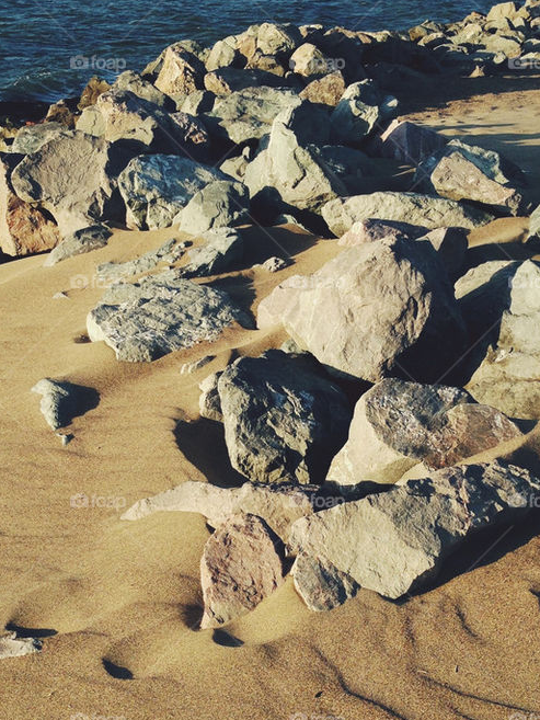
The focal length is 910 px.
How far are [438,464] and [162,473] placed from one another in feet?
4.85

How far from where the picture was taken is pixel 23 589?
13.5ft

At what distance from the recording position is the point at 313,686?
10.7 ft

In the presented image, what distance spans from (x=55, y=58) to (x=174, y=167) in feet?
51.5

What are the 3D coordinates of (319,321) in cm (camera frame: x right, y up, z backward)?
(28, 21, -520)

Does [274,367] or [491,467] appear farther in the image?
[274,367]

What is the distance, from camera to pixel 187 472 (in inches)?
188

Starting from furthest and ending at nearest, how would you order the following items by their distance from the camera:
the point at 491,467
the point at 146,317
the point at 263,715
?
the point at 146,317
the point at 491,467
the point at 263,715

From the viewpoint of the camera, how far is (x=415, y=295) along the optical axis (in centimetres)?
502

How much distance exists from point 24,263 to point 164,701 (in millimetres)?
5671

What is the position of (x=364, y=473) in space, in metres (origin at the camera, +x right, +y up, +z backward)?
(0.46, -0.55, -4.34)

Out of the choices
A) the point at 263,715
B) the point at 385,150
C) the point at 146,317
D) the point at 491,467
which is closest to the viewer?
the point at 263,715

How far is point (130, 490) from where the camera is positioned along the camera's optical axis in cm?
475

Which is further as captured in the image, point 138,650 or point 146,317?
point 146,317

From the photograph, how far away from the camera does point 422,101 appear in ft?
49.3

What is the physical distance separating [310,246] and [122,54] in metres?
16.8

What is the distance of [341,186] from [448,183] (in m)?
0.96

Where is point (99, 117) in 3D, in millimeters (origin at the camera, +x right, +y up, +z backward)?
(-1829, 2579, -10078)

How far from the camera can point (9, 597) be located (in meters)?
4.06

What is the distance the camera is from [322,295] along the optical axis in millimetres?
5203

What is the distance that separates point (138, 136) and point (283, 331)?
4358mm

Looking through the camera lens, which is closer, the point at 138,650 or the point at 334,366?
the point at 138,650

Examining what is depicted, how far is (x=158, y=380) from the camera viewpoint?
19.0 ft
